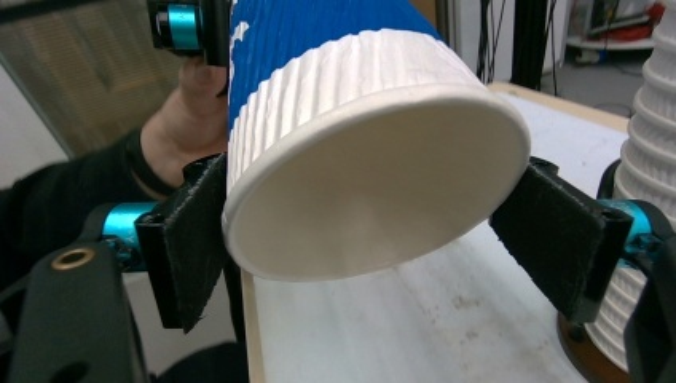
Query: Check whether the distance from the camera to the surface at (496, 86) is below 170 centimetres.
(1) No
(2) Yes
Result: (2) Yes
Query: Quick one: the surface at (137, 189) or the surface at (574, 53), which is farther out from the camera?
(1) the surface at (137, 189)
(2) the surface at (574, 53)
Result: (2) the surface at (574, 53)
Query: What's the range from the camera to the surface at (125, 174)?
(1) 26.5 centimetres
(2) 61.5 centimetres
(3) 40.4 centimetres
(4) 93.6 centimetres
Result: (1) 26.5 centimetres
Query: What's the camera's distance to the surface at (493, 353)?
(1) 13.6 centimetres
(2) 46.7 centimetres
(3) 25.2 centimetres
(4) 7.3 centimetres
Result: (3) 25.2 centimetres
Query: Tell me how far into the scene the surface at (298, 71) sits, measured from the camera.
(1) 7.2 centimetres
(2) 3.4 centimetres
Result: (1) 7.2 centimetres
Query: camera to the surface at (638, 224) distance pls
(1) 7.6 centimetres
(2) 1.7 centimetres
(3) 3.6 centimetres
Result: (1) 7.6 centimetres
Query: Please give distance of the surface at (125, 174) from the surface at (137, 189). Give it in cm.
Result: 1.4 centimetres
